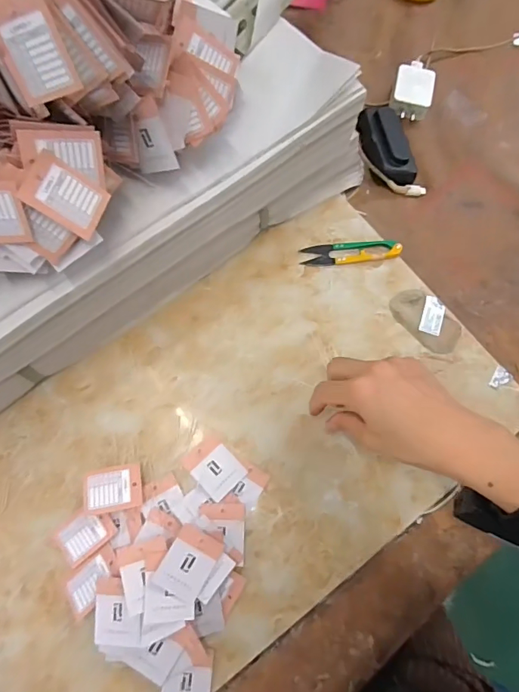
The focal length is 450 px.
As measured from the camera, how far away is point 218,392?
16.89 inches

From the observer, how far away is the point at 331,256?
0.469 metres

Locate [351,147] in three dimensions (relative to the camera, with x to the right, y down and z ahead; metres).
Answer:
(0.092, -0.198, 0.448)

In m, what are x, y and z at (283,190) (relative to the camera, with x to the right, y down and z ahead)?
(0.023, -0.152, 0.437)

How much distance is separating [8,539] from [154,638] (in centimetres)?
15.5

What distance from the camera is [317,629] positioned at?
377 mm

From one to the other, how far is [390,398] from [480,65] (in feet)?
1.651

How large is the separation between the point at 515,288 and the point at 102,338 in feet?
1.381

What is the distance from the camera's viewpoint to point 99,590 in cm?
36.5

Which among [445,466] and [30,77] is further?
[445,466]

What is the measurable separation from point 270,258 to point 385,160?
0.178 m

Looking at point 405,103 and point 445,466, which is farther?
point 405,103

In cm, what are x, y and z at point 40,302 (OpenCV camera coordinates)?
(-16.8, -3.4, 34.6)

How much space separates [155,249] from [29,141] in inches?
4.74

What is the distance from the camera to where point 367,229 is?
0.483 metres

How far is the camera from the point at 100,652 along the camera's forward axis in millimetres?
361

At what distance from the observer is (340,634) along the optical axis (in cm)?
37.4

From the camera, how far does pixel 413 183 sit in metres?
0.512

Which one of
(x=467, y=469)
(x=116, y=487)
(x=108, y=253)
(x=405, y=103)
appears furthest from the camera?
(x=405, y=103)

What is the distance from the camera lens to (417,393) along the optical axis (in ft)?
1.070

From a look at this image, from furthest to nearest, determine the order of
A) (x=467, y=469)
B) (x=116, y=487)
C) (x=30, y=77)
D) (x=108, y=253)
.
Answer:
1. (x=116, y=487)
2. (x=108, y=253)
3. (x=467, y=469)
4. (x=30, y=77)

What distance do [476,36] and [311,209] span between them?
35.5 cm

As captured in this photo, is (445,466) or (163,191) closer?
(445,466)
